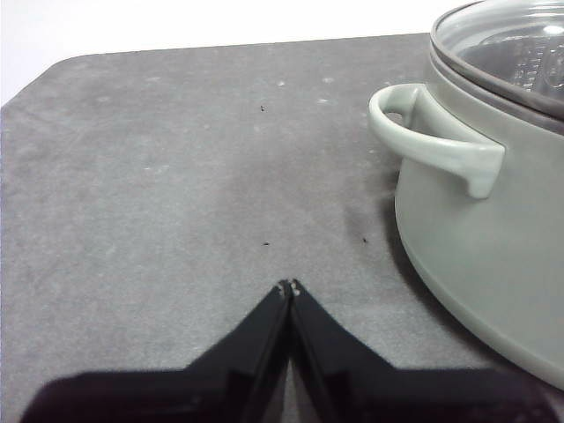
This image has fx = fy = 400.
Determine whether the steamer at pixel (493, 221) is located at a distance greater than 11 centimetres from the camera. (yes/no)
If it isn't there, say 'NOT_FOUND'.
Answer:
Yes
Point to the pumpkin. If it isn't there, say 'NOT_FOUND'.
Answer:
NOT_FOUND
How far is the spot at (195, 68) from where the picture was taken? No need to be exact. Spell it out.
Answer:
Sixty-two centimetres
